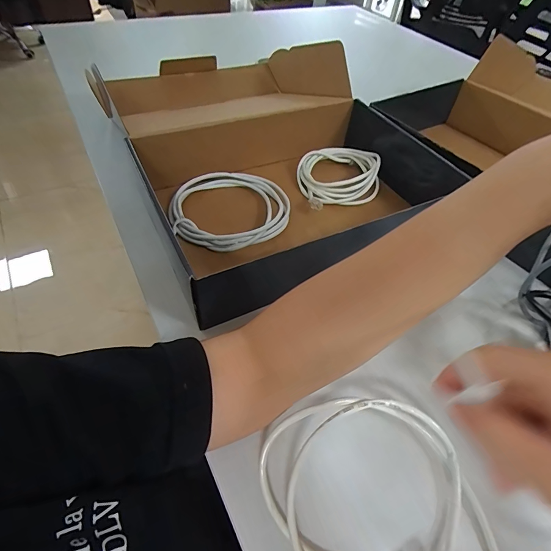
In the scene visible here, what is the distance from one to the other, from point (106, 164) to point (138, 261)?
0.645m

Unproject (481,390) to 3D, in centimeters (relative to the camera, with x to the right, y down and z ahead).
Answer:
(10.2, 5.7, 16.8)

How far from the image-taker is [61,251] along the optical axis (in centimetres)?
157.5

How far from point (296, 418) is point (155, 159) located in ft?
1.133

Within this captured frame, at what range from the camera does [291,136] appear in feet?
1.662

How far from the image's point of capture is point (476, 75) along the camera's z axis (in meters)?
0.604

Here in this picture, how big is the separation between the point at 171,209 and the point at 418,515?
0.387 meters

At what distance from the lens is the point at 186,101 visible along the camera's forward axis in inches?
27.97

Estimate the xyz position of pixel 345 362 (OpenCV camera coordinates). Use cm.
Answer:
(4.7, 5.8, 22.6)

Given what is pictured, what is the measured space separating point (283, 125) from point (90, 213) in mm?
1379

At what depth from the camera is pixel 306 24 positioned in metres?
1.195

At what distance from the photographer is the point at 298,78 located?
2.026ft

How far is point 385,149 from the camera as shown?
0.547m

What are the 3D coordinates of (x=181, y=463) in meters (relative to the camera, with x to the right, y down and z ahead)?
(-0.064, 0.127, 0.228)

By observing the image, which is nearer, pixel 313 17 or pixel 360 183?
pixel 360 183

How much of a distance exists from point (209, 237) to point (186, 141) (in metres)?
0.138

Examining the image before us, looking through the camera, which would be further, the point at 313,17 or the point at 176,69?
the point at 313,17

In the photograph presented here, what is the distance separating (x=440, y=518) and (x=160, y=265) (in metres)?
0.569

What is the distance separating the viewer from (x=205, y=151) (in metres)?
0.452

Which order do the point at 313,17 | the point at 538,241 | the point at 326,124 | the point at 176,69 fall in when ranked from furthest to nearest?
1. the point at 313,17
2. the point at 176,69
3. the point at 326,124
4. the point at 538,241

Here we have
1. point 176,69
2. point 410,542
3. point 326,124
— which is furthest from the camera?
point 176,69

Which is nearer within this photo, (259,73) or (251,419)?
(251,419)

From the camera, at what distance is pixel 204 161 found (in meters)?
0.465
